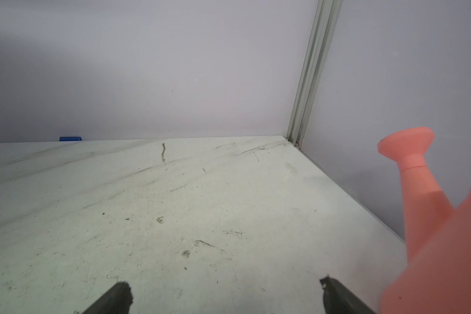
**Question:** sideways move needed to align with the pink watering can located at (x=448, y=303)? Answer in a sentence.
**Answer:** The left/right gap between the gripper fingers and the pink watering can located at (x=448, y=303) measures 14 centimeters to the right.

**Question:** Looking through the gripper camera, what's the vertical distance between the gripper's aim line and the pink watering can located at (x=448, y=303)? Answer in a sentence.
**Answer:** The up/down offset of the pink watering can located at (x=448, y=303) from the tool axis, in the gripper frame, is 3 centimeters down.

